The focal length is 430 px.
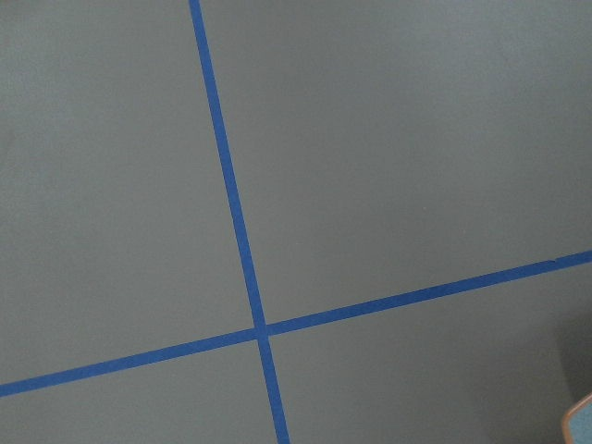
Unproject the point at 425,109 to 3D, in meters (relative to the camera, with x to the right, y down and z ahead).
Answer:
(0.122, -0.108, 0.405)

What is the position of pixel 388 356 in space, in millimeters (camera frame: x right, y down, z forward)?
(81, 116, 375)

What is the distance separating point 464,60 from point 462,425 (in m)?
0.332

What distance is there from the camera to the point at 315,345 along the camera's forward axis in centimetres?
37.7

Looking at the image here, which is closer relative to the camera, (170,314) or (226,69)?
(170,314)

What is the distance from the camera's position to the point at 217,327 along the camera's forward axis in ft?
1.243

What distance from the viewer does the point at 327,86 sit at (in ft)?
1.341

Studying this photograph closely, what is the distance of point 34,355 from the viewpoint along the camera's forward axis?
1.236 ft

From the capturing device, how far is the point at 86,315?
0.381 meters

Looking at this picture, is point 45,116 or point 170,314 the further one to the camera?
point 45,116

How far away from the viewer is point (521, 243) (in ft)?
1.271

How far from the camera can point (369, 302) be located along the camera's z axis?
1.251ft

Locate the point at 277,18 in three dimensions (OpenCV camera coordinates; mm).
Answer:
(-18, -201, 419)

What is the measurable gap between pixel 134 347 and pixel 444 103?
0.360 metres

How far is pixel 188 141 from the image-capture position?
0.402 meters

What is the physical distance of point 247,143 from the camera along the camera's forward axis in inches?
15.81

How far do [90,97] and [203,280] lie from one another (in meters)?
0.207

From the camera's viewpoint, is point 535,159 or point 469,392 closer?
point 469,392

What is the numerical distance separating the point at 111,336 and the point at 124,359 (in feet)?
0.077

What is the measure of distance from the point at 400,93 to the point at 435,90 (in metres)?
0.034
